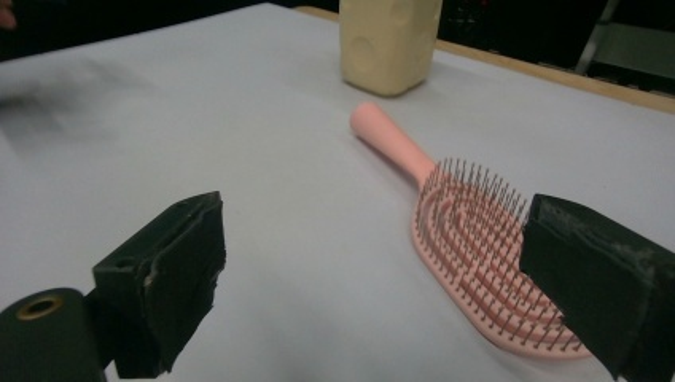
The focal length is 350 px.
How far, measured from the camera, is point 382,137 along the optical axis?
26.6cm

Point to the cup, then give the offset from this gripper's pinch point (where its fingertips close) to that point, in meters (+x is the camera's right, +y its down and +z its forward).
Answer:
(389,43), offset (0.039, -0.142, 0.205)

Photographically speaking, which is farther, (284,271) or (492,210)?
(492,210)

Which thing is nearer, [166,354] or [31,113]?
[166,354]

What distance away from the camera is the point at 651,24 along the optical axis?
126.7cm

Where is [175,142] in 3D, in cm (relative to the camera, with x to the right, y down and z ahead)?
(-14.0, -4.2, 30.0)

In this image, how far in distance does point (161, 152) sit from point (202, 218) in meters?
0.245

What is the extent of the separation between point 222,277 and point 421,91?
28.2cm

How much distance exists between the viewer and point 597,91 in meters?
0.417

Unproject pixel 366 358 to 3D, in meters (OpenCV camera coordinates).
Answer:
(0.014, 0.079, 0.162)

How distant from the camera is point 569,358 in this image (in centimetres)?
15.9

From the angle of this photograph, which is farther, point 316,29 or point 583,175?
point 316,29

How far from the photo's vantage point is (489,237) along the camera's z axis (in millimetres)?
203

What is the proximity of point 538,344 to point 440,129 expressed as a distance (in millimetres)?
200

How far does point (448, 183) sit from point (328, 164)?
0.096 metres

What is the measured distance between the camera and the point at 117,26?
1.899ft

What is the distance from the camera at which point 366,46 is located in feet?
1.099

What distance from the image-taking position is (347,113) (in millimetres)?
337
